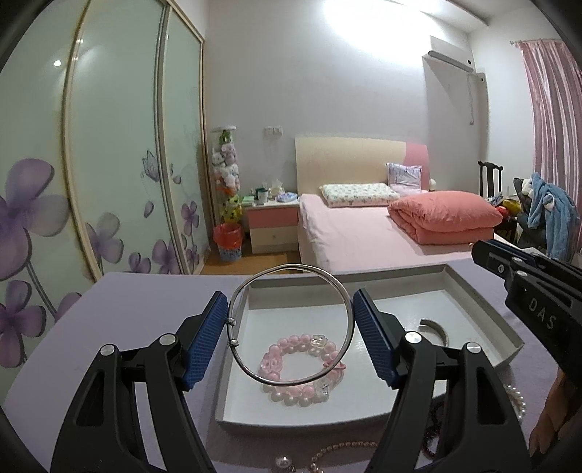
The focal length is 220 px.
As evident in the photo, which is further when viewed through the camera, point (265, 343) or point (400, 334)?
point (265, 343)

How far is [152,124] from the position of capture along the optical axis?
1.07 meters

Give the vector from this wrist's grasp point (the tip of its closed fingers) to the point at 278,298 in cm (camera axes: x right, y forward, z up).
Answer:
(-1.6, 17.8, -5.2)

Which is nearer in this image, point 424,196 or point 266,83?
point 424,196

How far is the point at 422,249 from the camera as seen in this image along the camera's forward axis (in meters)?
1.07

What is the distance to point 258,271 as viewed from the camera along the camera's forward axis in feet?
5.89

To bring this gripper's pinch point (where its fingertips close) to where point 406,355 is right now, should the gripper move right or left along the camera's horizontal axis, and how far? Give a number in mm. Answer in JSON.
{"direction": "right", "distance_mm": 42}

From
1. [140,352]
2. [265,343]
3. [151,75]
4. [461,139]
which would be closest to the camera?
[140,352]

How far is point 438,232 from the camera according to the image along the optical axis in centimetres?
106.6

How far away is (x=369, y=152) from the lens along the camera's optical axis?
202.7 centimetres

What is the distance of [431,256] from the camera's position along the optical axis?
1.00m

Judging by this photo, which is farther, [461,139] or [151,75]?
[461,139]

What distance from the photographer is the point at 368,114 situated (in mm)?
1943

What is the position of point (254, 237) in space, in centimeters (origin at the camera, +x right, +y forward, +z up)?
(-32.7, 201.4, -0.7)

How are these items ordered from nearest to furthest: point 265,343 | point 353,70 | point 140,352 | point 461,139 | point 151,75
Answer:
point 140,352, point 265,343, point 151,75, point 353,70, point 461,139

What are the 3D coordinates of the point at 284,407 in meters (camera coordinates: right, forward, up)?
(-0.006, 0.161, -0.155)

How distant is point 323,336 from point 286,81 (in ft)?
7.40

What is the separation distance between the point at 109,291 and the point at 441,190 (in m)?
2.98

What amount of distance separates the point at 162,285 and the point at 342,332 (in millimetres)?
311

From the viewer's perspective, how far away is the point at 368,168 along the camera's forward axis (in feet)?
6.81

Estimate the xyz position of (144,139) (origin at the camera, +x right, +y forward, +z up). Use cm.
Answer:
(-84.6, 101.4, 56.1)

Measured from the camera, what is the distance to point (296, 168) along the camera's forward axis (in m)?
2.07

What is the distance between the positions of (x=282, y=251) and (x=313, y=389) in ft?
6.21

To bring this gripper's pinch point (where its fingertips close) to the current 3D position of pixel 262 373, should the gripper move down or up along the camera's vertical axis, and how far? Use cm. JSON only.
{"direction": "down", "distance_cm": 10.3}

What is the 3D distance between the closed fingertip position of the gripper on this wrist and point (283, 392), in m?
0.12

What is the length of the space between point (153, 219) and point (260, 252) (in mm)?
1083

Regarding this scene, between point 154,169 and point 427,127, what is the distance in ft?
8.71
